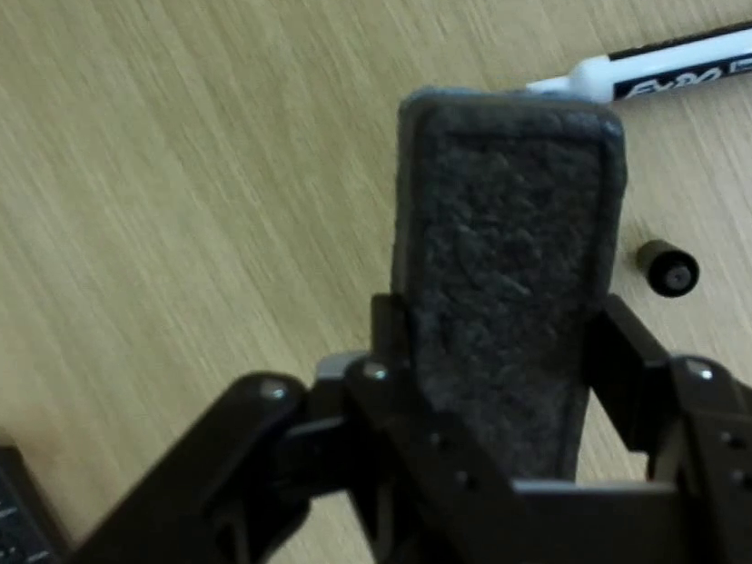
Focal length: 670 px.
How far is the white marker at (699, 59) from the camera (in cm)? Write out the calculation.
True size ~ 1.7 cm
Edge pixels: (694, 35), (705, 82)
Size in the image = sqrt((705 - 694)**2 + (82 - 35)**2) = 48 px
Distance = focal length * true size / size in the image = 670 * 1.7 / 48 = 23.7 cm
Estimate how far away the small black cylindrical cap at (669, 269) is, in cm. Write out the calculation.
True size ~ 2.4 cm
Edge pixels: (644, 244), (690, 291)
Size in the image = sqrt((690 - 644)**2 + (291 - 244)**2) = 66 px
Distance = focal length * true size / size in the image = 670 * 2.4 / 66 = 24.4 cm
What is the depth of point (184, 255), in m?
0.30
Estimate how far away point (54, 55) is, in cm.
28.1
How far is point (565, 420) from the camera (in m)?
0.16
